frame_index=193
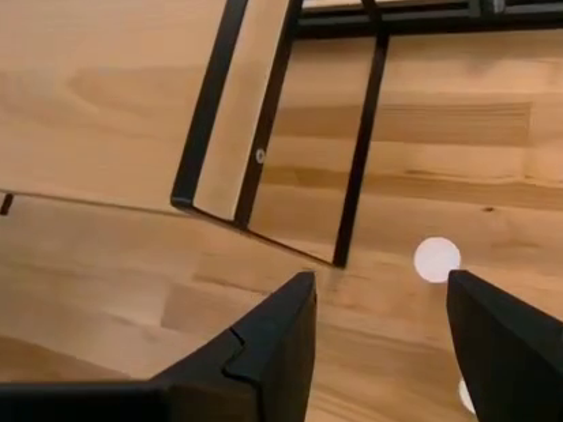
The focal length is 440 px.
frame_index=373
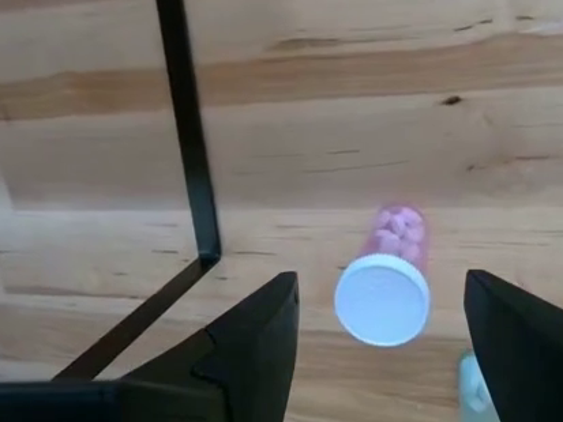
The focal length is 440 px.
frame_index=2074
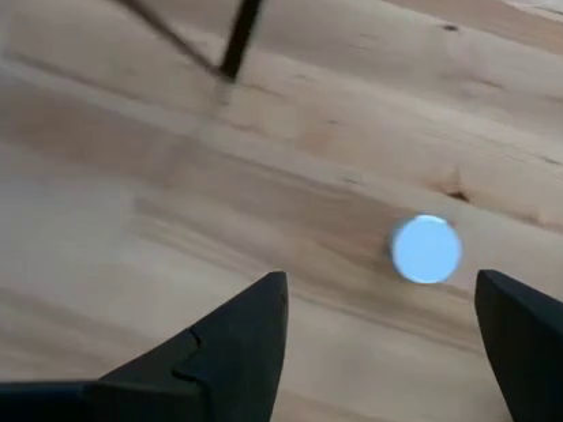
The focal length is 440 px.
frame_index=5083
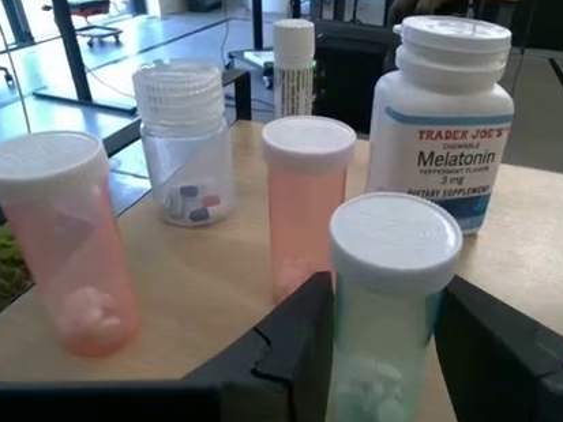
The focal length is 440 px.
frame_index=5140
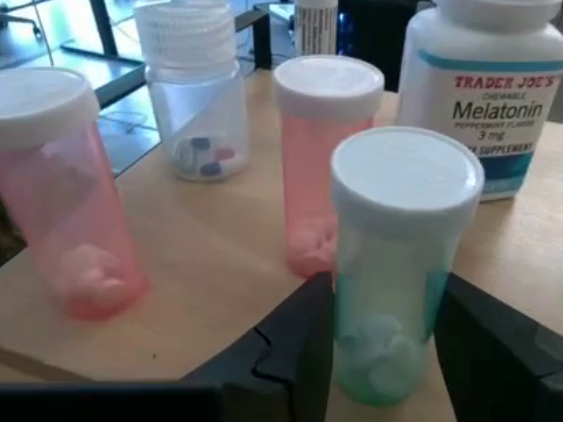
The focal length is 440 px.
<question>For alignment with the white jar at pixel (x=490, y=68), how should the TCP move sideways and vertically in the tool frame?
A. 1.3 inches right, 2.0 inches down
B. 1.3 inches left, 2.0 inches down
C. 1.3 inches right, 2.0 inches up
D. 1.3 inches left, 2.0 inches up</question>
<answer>C</answer>
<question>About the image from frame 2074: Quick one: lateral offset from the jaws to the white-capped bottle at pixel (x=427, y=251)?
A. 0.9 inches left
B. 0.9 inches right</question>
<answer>B</answer>
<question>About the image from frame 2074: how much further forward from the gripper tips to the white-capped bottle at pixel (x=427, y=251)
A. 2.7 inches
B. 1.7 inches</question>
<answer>A</answer>
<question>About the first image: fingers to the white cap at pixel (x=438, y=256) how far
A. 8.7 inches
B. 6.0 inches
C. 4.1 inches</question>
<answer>B</answer>
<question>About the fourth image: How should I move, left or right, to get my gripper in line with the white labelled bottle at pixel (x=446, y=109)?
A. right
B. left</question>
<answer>A</answer>
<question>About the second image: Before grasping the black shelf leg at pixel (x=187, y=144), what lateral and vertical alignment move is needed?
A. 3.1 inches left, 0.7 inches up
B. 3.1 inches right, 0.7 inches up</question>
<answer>A</answer>
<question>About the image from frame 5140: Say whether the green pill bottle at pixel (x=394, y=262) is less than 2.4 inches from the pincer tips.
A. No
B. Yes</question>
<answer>B</answer>
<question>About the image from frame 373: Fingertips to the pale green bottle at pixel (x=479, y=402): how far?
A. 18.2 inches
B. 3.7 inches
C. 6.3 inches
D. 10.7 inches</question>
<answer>B</answer>
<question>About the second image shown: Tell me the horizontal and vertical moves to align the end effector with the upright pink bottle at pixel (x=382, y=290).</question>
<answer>0.0 inches left, 0.3 inches down</answer>
